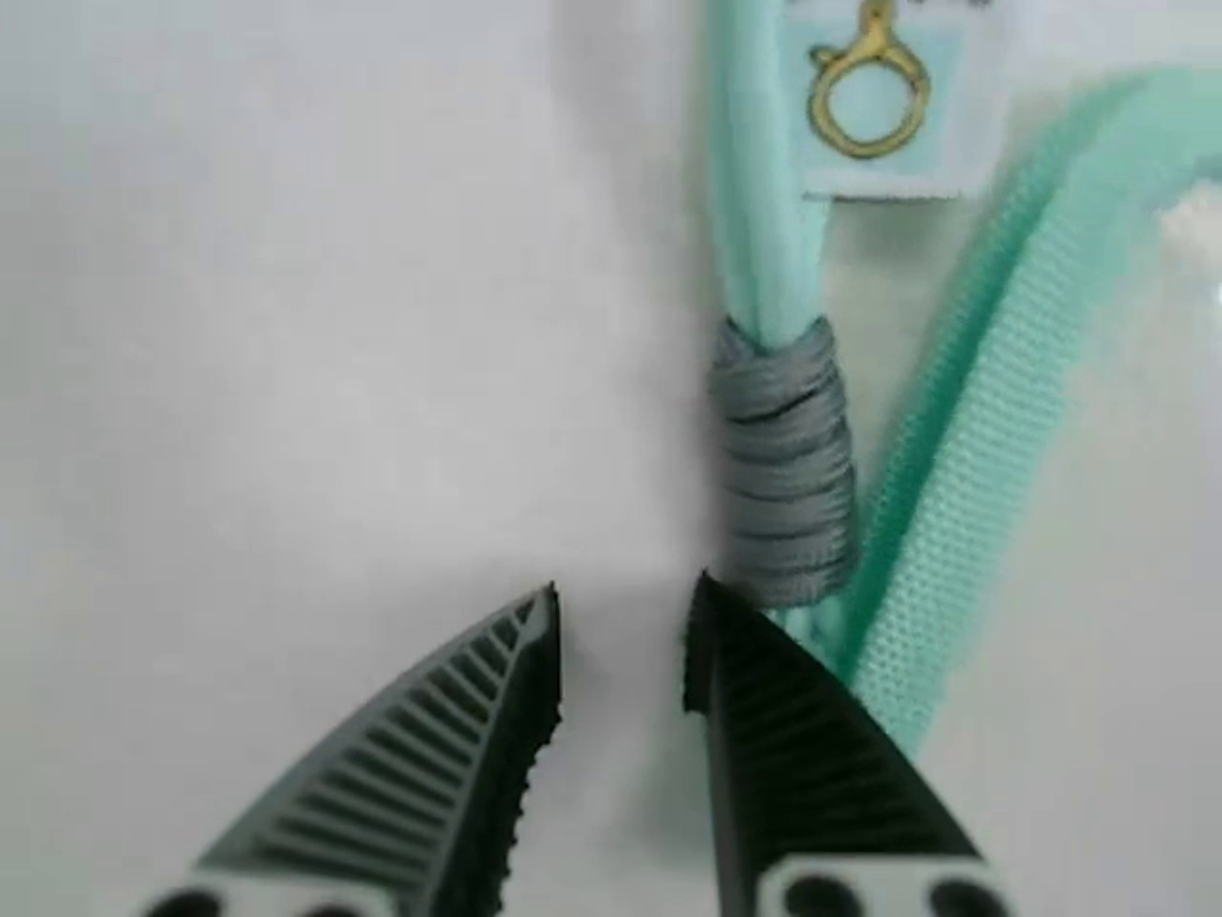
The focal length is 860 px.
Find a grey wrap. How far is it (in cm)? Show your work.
Location: (779, 459)
Edge pixels: (776, 348), (795, 606)
Span in pixels = sqrt((795 - 776)^2 + (606 - 348)^2) = 259 px
Real span ≈ 4.0 cm
Depth = focal length * real span / span in pixels = 860 * 4.0 / 259 = 13.3 cm
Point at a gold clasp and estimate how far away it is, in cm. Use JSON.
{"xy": [869, 86], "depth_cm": 11.5}
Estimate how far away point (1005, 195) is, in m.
0.122
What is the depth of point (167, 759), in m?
0.157
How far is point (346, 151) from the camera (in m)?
0.124
